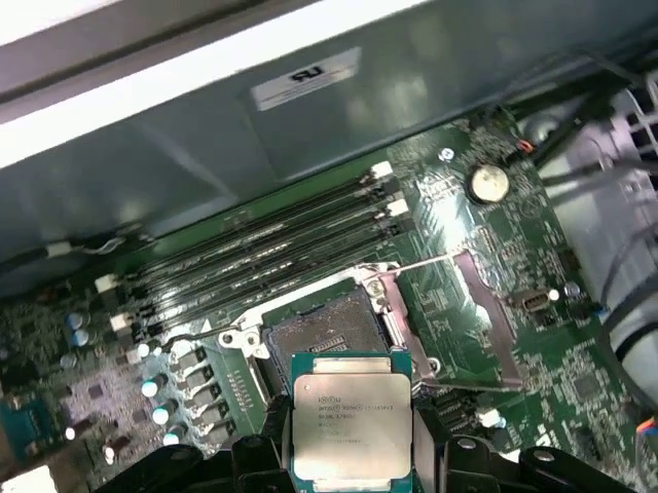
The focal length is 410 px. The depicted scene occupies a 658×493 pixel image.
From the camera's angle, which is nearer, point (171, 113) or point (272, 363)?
point (171, 113)

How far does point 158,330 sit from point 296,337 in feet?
0.238

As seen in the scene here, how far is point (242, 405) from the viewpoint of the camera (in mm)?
216

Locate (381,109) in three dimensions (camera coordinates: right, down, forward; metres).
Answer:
(0.022, -0.058, 0.165)

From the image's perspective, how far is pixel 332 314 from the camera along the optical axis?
215mm

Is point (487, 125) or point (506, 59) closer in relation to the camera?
point (506, 59)

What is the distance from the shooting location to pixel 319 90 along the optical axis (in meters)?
0.121

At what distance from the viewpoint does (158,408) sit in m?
0.206

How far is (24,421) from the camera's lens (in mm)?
205

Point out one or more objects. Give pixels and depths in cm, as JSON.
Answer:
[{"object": "open motherboard socket", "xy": [320, 333], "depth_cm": 21.5}, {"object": "cpu", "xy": [351, 415], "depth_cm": 14.8}]

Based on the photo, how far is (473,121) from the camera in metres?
0.225

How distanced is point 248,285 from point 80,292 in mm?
90

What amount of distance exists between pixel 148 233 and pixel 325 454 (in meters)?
0.142

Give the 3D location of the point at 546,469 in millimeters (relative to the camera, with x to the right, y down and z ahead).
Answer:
(53, 53, 97)

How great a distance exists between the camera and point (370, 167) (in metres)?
0.209

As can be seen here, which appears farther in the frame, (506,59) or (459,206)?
(459,206)

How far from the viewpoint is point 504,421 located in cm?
21.8

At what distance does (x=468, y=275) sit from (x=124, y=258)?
0.606 ft
